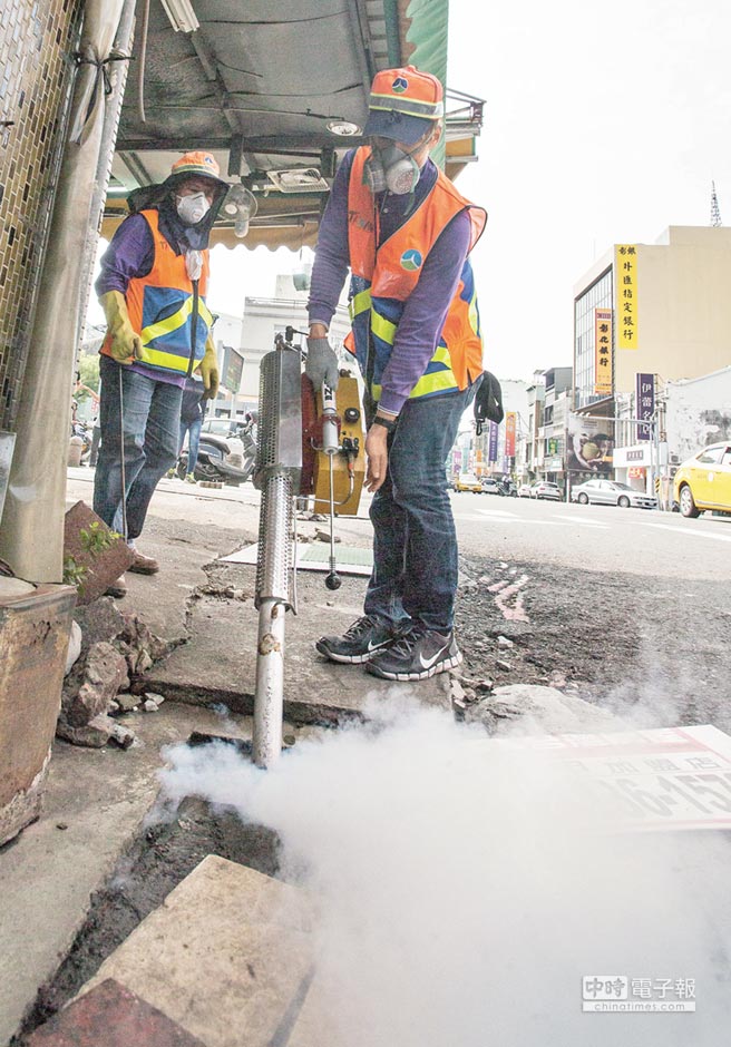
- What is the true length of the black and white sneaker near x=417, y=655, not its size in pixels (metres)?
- 0.274 metres.
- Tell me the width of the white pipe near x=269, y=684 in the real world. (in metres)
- 0.050 metres.
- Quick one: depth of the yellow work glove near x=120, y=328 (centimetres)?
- 249.0 centimetres.
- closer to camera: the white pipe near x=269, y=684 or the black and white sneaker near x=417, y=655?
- The white pipe.
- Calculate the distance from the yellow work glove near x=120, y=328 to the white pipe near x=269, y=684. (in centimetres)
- 149.7 centimetres.
